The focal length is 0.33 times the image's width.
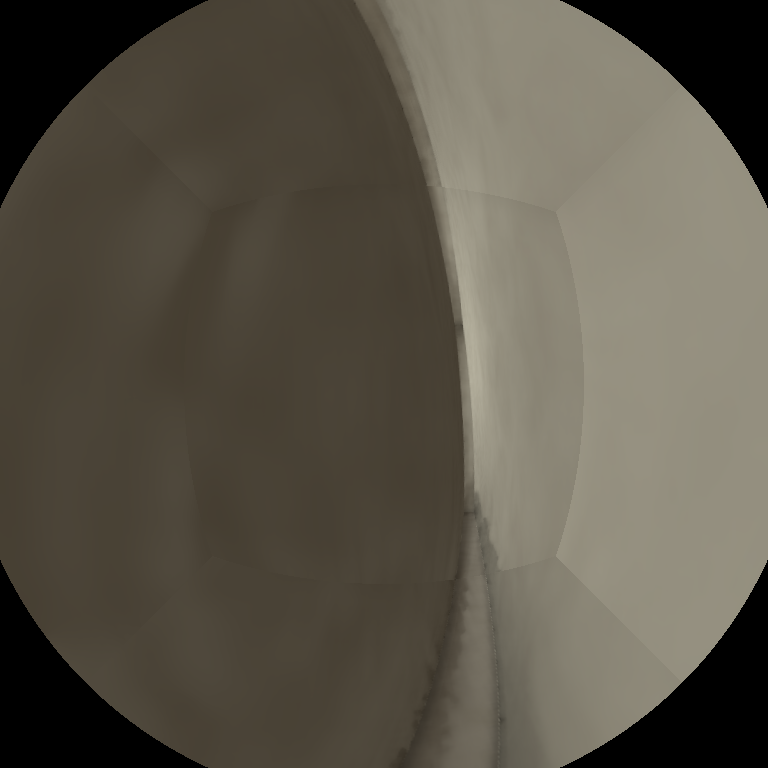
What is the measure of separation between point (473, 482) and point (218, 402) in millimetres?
5175

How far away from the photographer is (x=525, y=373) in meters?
0.529

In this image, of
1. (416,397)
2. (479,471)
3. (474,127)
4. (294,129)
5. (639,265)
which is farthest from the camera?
(479,471)

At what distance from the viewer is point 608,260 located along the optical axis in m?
0.143

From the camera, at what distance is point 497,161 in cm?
34.2

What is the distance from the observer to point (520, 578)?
44.6 cm

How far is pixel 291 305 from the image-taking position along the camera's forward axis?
0.234ft

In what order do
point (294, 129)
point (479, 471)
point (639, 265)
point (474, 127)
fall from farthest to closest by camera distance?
point (479, 471)
point (474, 127)
point (639, 265)
point (294, 129)

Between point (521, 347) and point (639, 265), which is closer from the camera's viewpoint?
point (639, 265)

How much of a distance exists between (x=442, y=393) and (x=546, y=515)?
0.338m

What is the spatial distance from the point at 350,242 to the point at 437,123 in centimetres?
177.9

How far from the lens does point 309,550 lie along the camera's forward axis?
0.066 meters

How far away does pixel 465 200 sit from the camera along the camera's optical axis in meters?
0.968

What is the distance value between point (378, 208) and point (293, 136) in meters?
0.126

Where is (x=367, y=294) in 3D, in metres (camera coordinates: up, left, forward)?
(0.050, 0.009, 0.137)

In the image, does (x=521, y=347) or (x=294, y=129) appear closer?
(x=294, y=129)

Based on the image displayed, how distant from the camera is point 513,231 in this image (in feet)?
1.350

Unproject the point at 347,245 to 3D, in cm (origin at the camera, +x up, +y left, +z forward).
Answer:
(7.0, 1.8, 11.4)

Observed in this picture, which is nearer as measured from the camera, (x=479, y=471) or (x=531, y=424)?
(x=531, y=424)

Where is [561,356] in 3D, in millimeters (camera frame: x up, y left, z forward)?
(40, -255, 303)

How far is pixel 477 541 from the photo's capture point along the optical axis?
2.134 metres

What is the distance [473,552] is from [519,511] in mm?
1689

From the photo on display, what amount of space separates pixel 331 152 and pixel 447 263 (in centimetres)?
461.0
